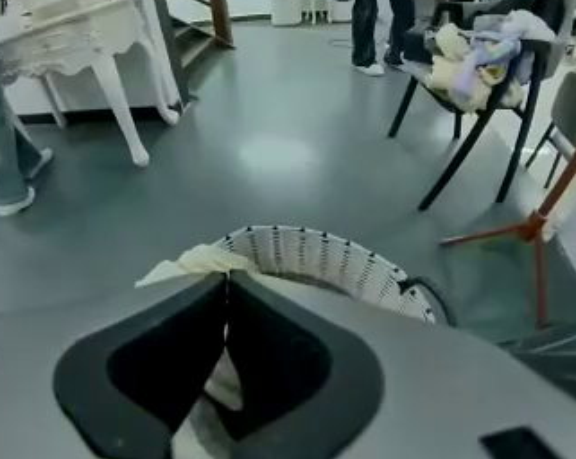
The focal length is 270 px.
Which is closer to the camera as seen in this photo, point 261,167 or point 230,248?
point 230,248

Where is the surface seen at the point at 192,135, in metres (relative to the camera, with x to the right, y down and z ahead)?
(-0.519, -0.502, 1.367)

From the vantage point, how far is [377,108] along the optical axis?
4.797 feet

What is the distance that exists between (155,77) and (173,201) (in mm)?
728

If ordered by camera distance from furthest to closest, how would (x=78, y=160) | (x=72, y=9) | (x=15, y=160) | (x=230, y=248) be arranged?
(x=78, y=160), (x=15, y=160), (x=72, y=9), (x=230, y=248)

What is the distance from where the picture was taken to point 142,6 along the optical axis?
0.907 meters

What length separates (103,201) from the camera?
1.074m

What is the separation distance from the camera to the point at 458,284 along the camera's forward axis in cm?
84.5

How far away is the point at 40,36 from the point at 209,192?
1.042 metres

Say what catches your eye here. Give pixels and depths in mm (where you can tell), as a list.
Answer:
- basket [345,262]: 492 mm
- garment [183,269]

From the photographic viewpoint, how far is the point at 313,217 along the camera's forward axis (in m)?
1.021

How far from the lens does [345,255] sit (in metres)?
0.479

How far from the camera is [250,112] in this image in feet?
4.887

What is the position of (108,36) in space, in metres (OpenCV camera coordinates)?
(-0.731, -0.756, 0.763)

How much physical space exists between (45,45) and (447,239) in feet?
5.795

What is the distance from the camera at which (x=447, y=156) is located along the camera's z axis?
1186 mm

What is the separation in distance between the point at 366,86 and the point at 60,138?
7.129 ft

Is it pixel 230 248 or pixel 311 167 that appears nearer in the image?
pixel 230 248
